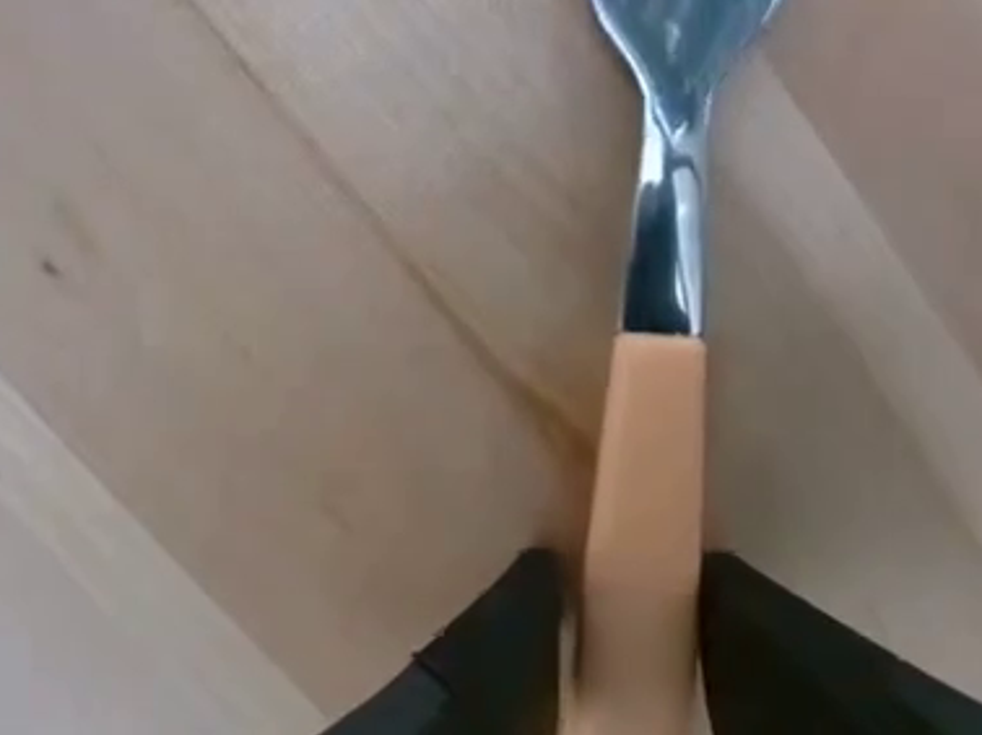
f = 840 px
> Find the left/right offset of the tines at (679, 24) relative to the tips of the gripper. (Unit: cm)
right 0.4
> Where along the depth axis is the tines at (679, 24), counting from the camera? (Unit: cm) Number only.
8.2
> If the end effector should aim straight at the fork at (645, 362), what in-plane move is needed? (Unit: cm)
right 0.2, up 3.3
> Up or down in the image to point at the tines at (679, 24)?
up
